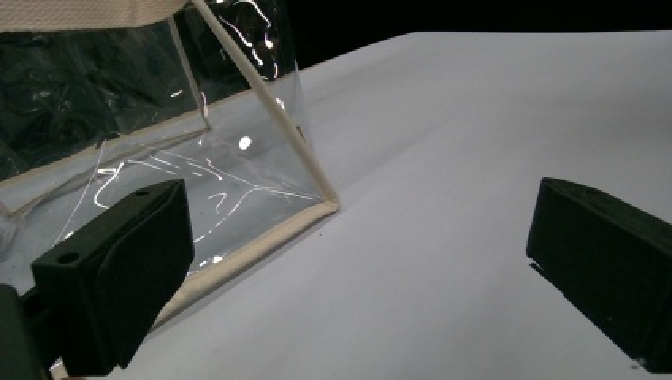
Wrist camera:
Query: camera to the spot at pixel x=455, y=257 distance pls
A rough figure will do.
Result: It's about 18 cm away.
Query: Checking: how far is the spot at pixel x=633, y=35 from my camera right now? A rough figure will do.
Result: It's roughly 49 cm from the lens.
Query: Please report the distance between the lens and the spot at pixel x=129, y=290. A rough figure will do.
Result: Around 7 cm.
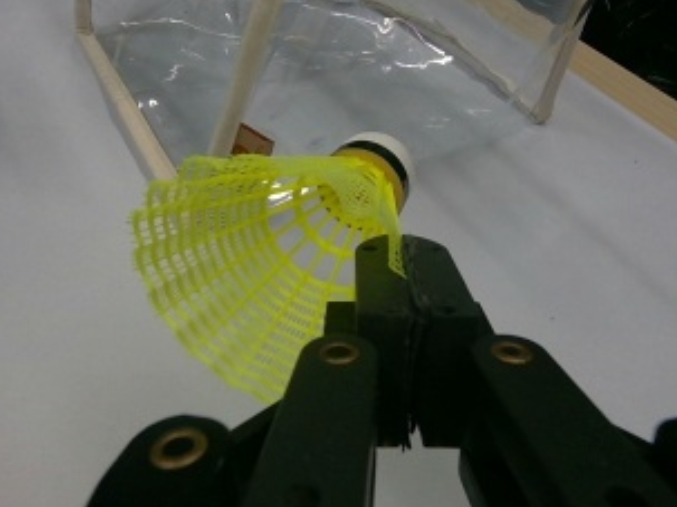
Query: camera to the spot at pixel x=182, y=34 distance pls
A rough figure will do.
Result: It's about 34 cm away.
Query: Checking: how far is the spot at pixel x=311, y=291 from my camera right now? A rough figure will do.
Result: It's roughly 12 cm from the lens.
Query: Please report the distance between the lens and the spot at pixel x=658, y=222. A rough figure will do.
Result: Around 27 cm.
